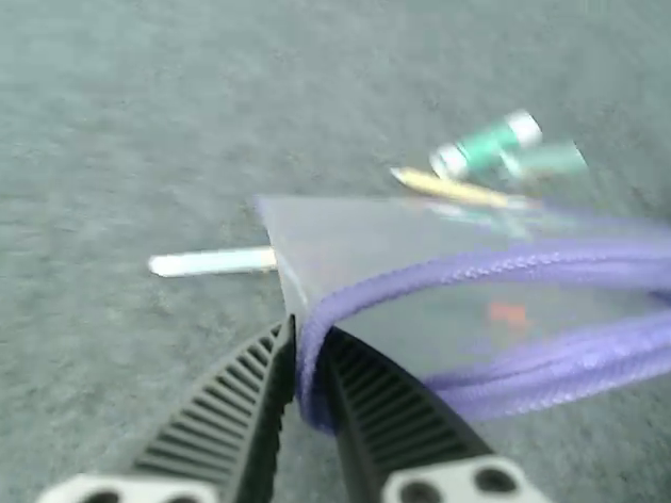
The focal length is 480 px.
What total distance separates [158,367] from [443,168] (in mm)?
227

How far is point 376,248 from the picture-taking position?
0.928 feet

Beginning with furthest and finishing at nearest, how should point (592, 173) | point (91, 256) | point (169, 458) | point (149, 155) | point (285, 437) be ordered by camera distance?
point (592, 173)
point (149, 155)
point (91, 256)
point (285, 437)
point (169, 458)

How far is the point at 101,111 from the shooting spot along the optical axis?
1.107 feet

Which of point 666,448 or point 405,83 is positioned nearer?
point 666,448

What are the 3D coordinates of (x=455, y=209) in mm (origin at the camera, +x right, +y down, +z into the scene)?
(79, -28, 319)

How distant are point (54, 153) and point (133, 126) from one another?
53mm

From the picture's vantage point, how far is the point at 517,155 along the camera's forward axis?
355 millimetres

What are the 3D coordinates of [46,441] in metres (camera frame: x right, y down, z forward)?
(-0.146, 0.096, 0.243)

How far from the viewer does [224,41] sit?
1.241ft

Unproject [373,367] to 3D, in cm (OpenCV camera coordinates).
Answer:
(0.9, 2.6, 10.9)

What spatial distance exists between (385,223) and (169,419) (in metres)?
0.221

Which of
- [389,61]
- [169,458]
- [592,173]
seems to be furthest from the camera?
[389,61]

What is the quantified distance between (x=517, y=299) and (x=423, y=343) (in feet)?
0.207

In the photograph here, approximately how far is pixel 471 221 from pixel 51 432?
262mm

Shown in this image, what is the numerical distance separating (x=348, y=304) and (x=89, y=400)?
201 mm

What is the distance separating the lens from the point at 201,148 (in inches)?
13.04

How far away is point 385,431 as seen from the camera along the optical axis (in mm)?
87

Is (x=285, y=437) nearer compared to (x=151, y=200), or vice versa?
(x=285, y=437)

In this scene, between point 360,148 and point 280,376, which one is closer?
point 280,376

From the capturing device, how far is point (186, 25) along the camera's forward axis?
382 mm

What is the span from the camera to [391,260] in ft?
0.909

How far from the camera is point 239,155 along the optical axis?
332mm
